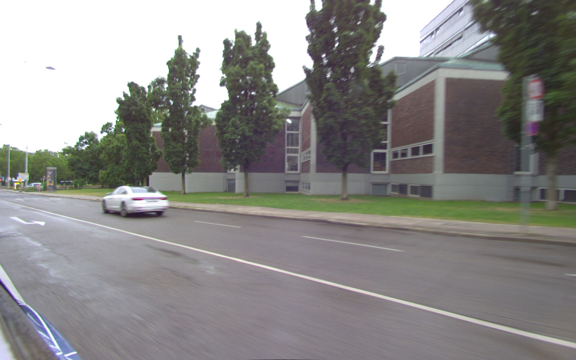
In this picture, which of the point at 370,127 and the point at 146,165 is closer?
the point at 370,127

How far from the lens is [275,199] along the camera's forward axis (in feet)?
77.8

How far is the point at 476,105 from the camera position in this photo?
19679 millimetres

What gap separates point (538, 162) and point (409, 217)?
47.0 ft

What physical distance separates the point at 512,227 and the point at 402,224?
3348 mm

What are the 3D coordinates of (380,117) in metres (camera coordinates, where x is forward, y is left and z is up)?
(18.71, -6.08, 3.74)

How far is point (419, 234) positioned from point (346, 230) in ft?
7.71

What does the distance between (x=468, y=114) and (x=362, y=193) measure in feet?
32.9

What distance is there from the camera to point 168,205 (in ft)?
44.7

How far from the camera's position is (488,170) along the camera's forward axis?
19.7 metres

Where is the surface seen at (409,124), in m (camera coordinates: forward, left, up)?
(23.27, -9.80, 4.10)

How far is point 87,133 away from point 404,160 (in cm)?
7148

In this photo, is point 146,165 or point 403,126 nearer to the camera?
point 403,126

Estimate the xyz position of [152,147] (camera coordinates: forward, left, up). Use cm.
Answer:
(3881, 1702, 397)

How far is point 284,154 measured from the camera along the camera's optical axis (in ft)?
108

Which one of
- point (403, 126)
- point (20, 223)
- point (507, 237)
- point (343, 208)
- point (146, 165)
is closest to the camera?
point (507, 237)

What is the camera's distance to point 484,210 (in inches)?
578

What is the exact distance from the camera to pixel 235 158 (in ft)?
82.1

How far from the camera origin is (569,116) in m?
11.7

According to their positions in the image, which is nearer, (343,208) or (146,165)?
(343,208)

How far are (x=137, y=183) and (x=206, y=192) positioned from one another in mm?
48609

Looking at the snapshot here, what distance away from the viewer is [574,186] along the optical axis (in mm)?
17879

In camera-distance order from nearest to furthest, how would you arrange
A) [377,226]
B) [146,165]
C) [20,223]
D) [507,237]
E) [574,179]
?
[507,237] < [377,226] < [20,223] < [574,179] < [146,165]
